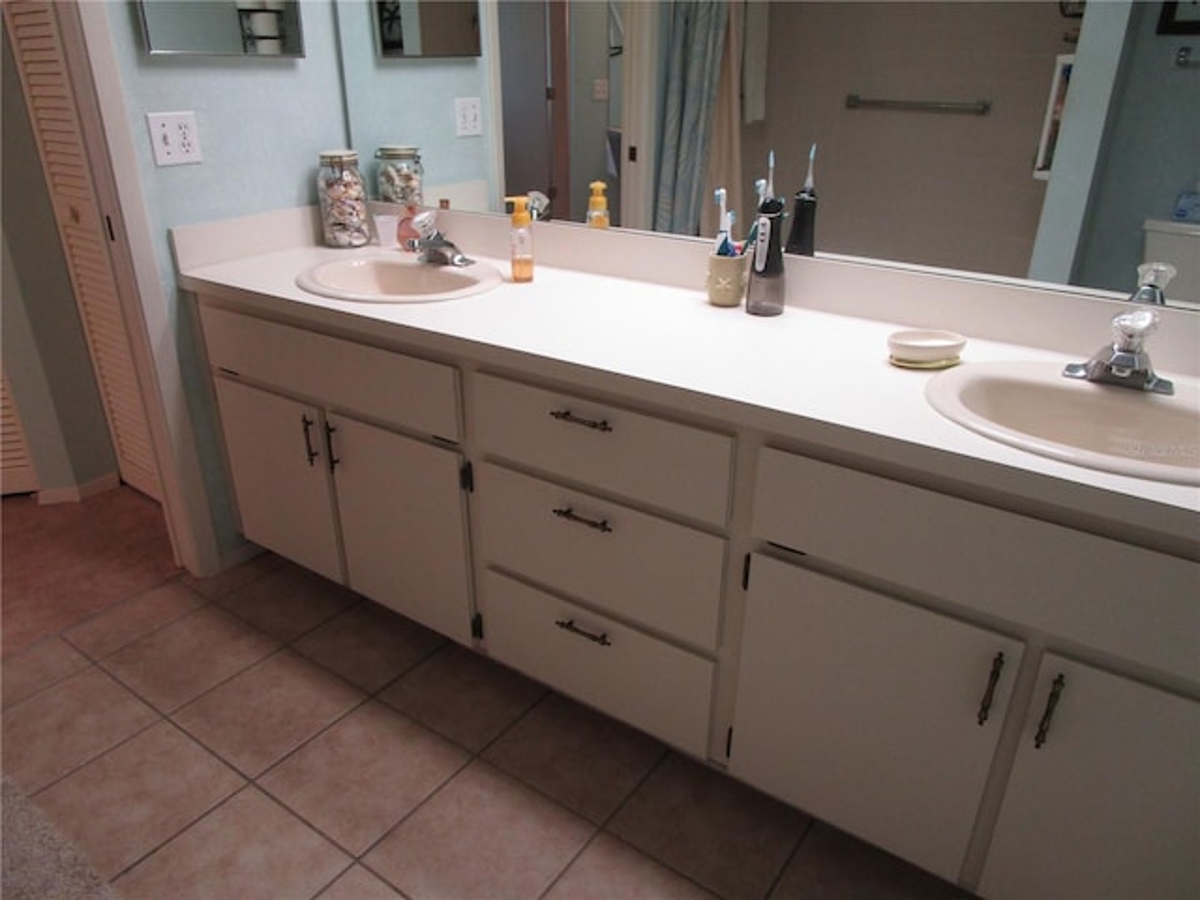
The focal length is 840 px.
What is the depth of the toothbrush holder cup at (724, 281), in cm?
169.2
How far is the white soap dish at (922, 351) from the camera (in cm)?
136.8
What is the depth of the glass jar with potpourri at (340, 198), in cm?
221.5
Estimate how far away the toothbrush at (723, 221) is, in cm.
172.6
